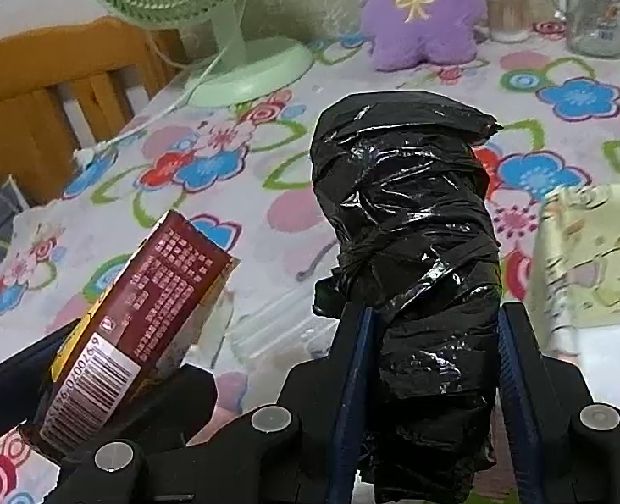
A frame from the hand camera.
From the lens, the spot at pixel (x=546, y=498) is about 2.5 inches away.
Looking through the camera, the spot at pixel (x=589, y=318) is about 9.2 inches away.
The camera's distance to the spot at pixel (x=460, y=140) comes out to 5.3 inches.
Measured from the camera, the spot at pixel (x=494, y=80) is 19.3 inches away.
